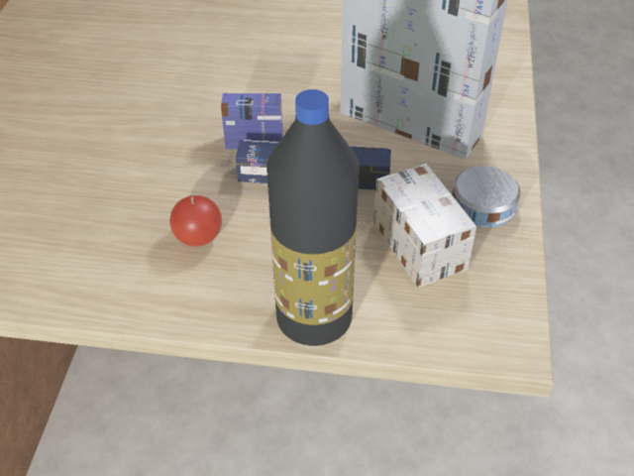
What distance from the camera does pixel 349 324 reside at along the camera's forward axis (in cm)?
94.4

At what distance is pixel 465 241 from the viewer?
0.962m

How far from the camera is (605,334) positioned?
190.4 cm

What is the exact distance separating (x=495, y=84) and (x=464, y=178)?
256 mm

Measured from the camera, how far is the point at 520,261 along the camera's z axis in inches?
39.97

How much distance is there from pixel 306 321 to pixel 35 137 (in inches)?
20.80

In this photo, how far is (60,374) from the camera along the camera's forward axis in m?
1.804

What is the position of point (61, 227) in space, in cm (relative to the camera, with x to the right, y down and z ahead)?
(-32.4, -1.3, 105.6)

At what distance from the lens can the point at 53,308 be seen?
0.968m

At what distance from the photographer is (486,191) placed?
1.047 m

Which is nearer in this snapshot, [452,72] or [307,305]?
[307,305]

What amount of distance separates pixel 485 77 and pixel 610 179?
1319 millimetres

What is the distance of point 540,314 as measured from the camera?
3.149 feet

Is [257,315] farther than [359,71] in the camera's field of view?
No

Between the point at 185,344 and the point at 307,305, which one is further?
the point at 185,344

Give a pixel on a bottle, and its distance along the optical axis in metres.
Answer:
(313, 224), 0.786 metres

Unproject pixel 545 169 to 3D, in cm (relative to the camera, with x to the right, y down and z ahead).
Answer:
(62.6, -18.9, 227.9)

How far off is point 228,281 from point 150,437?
85.5 cm
